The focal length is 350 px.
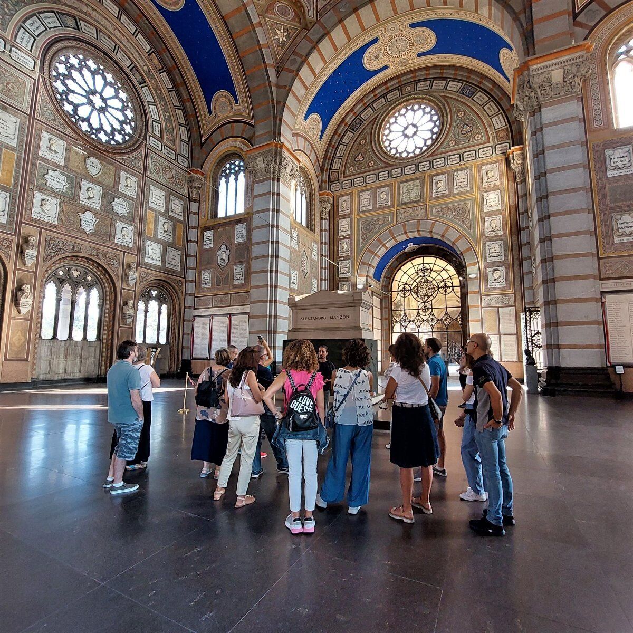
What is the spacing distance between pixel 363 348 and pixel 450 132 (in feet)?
53.8

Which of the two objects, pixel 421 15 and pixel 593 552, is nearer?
pixel 593 552

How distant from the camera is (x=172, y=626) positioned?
5.12 feet

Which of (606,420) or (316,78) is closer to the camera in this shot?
(606,420)

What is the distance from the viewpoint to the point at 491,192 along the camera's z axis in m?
14.6

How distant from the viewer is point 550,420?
588 cm

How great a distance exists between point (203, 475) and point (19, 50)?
1447 cm

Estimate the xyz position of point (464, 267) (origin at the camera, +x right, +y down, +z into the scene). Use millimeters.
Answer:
(7759, -2559, 18188)

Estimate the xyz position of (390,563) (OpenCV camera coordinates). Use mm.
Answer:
(436, 1453, 2039)

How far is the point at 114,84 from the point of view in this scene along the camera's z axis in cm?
1357

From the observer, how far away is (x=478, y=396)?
259cm

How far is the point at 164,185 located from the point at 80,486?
578 inches

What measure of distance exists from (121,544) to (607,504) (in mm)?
3618

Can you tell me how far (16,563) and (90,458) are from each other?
2.06m

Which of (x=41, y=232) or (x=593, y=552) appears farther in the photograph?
(x=41, y=232)

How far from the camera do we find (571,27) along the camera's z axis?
9438mm

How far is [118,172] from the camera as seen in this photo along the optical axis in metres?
13.2

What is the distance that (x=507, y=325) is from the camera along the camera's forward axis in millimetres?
13703

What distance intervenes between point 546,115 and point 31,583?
12.9 meters

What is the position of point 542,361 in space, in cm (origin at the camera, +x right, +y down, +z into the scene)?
(675, 135, 1036)

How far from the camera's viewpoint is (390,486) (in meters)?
3.20

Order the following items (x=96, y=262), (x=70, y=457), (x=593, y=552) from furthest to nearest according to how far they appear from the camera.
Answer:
(x=96, y=262) → (x=70, y=457) → (x=593, y=552)

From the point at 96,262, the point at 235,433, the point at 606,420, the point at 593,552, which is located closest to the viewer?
the point at 593,552
